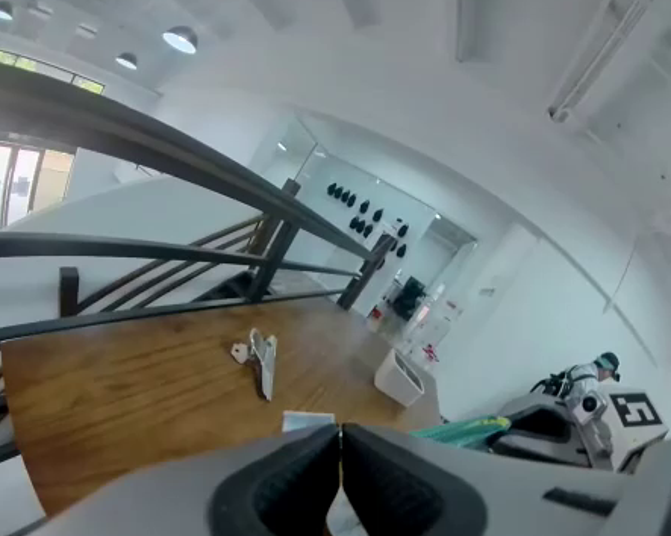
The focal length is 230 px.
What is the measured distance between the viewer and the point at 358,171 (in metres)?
4.397

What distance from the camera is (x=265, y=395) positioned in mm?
305

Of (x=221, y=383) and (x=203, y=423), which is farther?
(x=221, y=383)

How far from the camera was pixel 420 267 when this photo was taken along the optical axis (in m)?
6.331

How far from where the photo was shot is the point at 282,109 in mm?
3092

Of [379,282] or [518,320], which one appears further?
[379,282]

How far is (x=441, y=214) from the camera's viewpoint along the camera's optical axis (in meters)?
3.653

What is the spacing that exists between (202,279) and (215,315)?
219.5cm

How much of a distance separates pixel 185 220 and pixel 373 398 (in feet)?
7.232

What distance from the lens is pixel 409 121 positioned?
2229 mm

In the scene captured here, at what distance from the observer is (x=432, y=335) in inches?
114.50

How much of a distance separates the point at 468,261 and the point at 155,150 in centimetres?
393.7

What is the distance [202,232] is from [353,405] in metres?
2.296

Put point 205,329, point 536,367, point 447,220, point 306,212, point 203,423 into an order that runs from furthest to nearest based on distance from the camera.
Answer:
1. point 447,220
2. point 536,367
3. point 306,212
4. point 205,329
5. point 203,423

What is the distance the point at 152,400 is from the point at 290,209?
0.635 metres

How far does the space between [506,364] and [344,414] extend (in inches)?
88.13

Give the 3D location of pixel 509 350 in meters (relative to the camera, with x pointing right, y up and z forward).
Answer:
(1.683, -0.727, 1.758)

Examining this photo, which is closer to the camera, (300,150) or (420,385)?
(420,385)

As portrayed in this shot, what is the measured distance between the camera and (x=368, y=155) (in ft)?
13.508

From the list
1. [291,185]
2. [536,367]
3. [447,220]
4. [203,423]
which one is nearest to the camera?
[203,423]

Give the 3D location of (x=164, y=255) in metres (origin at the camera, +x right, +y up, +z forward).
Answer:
(-0.381, 0.042, 0.446)

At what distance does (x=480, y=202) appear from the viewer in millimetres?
3342

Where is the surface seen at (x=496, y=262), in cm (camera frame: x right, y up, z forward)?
(223.5, 14.8, 282.2)
